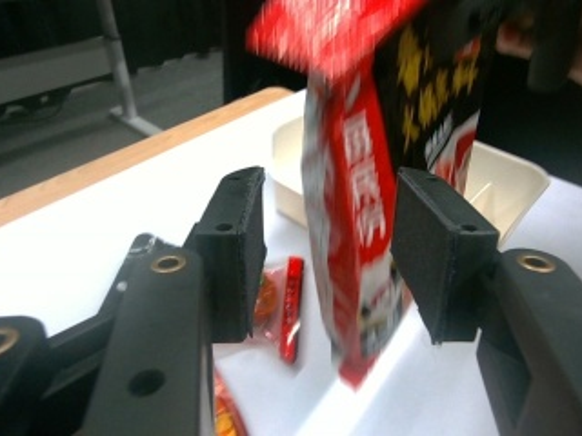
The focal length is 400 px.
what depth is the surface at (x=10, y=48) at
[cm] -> About 175.4 cm
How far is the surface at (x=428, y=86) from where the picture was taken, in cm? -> About 17.4 cm
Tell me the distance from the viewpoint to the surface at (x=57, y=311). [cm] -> About 32.5 cm
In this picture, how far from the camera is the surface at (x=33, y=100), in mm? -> About 1957 mm
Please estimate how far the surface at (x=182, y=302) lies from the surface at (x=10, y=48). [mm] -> About 2208 mm
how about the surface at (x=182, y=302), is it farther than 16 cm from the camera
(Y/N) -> N
